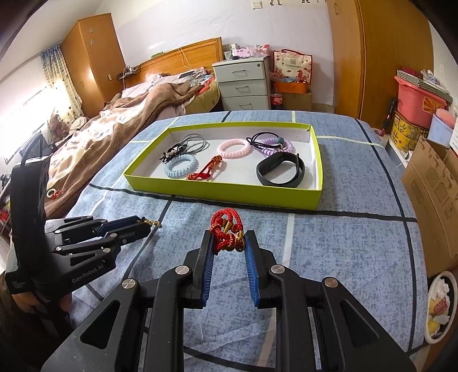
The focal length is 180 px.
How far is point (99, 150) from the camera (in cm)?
60.8
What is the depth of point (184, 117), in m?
0.445
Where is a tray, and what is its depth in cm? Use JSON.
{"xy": [150, 180], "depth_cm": 22.3}
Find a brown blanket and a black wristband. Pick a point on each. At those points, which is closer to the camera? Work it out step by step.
Brown blanket: at (93, 146), depth ≈ 62.6 cm
Black wristband: at (274, 160), depth ≈ 22.1 cm
Depths: 22.1 < 62.6
Closer: black wristband
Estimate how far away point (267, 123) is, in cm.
27.1
